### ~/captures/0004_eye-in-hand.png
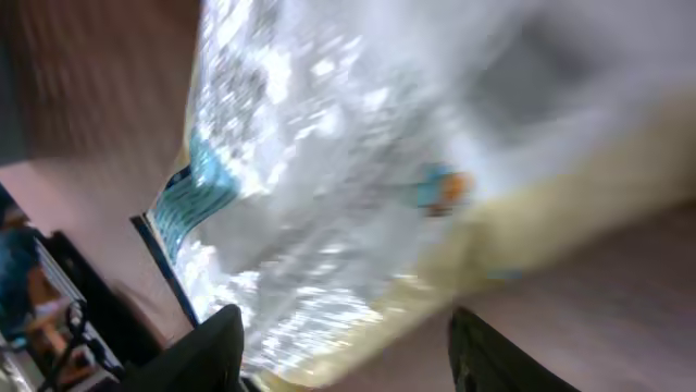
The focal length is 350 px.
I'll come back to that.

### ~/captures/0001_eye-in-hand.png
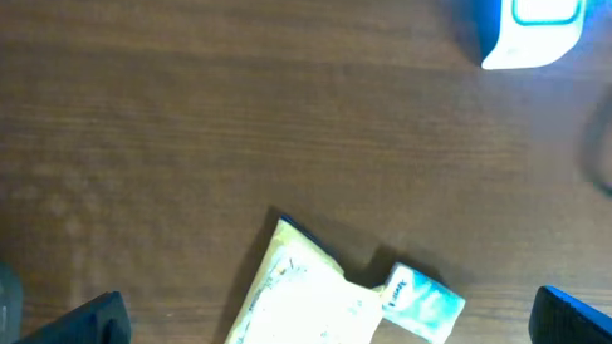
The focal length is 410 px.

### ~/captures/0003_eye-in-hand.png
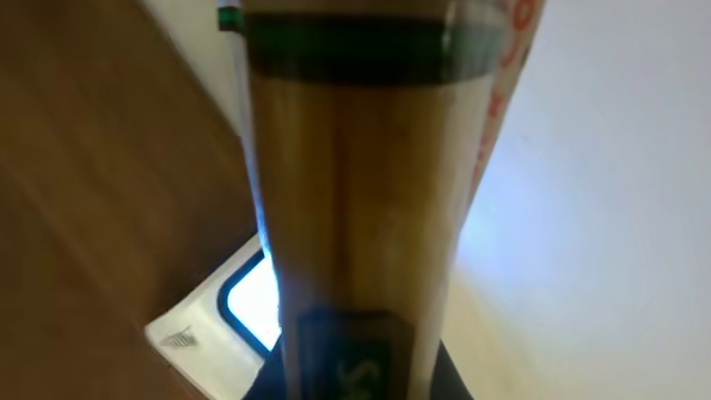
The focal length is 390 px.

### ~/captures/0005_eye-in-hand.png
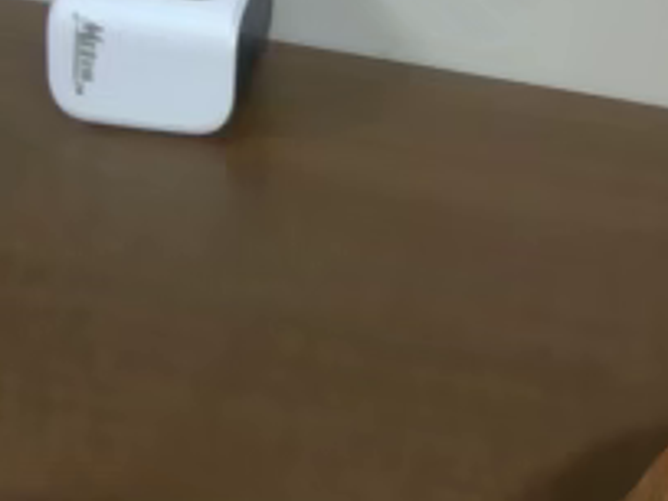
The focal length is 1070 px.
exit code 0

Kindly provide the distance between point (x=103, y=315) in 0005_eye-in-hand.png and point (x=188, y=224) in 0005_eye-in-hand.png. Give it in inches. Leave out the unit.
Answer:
2.8
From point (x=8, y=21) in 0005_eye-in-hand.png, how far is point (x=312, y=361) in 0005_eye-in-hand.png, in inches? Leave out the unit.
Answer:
14.4
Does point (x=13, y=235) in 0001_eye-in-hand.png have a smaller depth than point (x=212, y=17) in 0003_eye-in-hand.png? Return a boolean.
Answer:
false
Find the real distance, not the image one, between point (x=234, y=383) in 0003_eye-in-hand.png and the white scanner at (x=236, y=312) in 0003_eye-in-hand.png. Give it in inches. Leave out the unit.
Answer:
1.8
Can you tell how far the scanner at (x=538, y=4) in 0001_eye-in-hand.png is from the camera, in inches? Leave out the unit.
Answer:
14.6
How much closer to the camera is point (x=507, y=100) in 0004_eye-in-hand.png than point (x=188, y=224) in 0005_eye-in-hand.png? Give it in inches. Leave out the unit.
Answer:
15.1
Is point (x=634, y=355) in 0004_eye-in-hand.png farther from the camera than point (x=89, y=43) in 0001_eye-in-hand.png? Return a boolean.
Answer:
false
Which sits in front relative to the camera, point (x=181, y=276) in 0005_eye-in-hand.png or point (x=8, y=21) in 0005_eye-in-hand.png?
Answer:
point (x=181, y=276) in 0005_eye-in-hand.png
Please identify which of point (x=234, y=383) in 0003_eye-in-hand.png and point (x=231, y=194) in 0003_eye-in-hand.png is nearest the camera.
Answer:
point (x=234, y=383) in 0003_eye-in-hand.png
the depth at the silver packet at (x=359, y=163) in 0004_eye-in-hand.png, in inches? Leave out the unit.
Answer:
4.9
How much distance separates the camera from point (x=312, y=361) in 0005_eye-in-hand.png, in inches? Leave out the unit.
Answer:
15.7
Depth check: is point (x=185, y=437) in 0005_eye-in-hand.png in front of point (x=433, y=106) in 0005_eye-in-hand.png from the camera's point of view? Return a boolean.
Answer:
true
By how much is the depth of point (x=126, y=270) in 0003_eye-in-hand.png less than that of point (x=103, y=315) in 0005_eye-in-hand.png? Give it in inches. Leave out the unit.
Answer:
6.7
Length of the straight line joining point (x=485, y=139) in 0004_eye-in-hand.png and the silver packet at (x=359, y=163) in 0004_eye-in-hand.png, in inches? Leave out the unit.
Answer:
1.7
